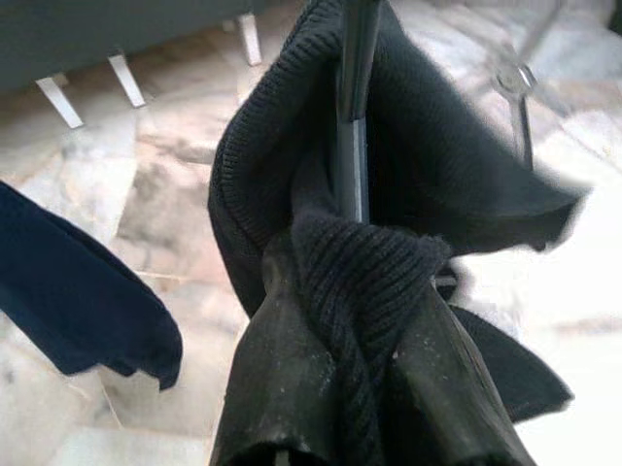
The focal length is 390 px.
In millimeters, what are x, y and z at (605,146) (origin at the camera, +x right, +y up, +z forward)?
(716, 218, 949)

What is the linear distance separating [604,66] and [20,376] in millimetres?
1606

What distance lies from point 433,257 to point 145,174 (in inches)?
41.75

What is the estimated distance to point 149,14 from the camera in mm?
905

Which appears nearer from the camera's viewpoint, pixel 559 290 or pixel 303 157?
pixel 303 157

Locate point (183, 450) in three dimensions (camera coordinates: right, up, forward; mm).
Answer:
(-223, -371, 665)

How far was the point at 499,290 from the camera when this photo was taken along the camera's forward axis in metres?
0.779

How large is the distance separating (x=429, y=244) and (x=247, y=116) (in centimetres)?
5.3

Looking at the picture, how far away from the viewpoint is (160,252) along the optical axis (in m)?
0.878

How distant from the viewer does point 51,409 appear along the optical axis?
2.343 feet

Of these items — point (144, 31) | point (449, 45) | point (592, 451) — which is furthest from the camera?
point (449, 45)

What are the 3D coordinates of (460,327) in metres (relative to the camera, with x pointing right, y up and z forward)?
(0.024, -0.015, 0.062)

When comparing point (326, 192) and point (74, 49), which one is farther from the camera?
point (74, 49)

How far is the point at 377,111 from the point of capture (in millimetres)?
90

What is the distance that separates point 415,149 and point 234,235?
53mm

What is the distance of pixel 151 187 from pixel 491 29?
1.129 meters

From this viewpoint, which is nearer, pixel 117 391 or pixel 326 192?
pixel 326 192

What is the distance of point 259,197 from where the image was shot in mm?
103

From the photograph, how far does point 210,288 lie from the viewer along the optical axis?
82.2 cm

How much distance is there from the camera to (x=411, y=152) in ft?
0.316

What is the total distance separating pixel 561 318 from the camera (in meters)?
0.745

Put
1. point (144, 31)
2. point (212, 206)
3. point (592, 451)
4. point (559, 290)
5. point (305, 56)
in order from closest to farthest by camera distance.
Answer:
point (305, 56) < point (212, 206) < point (592, 451) < point (559, 290) < point (144, 31)

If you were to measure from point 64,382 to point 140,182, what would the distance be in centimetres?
49.2
